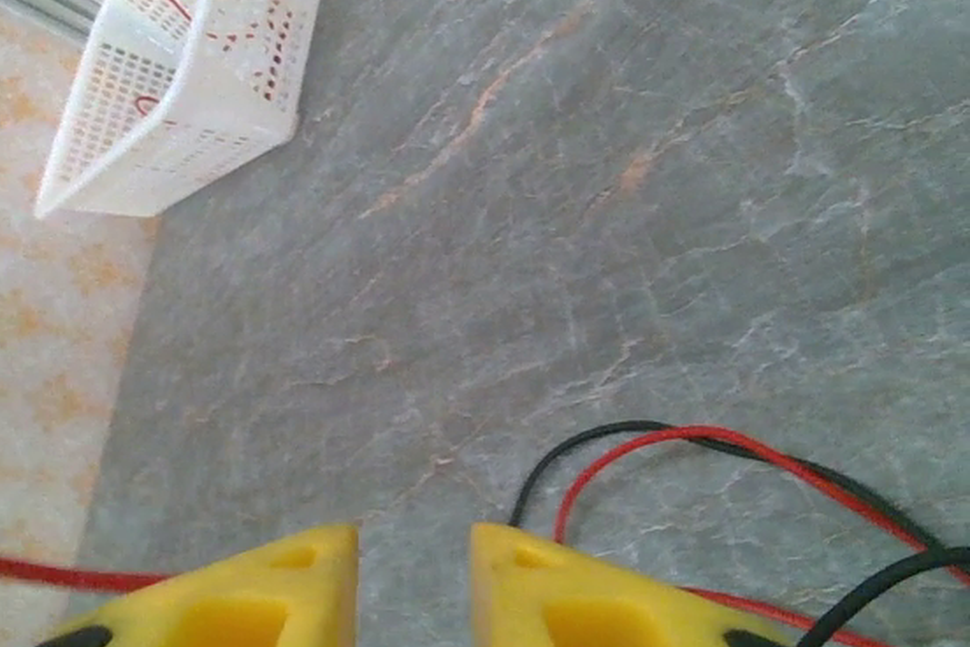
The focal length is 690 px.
how do i move the hand so it points straight at the white basket at 187,85, left/right and up/down
Needs 0.142 metres left and 0.005 metres up to point at the white basket at 187,85.
How much more forward travel do the fingers need to be level with the white basket at 187,85?
0.372 metres.
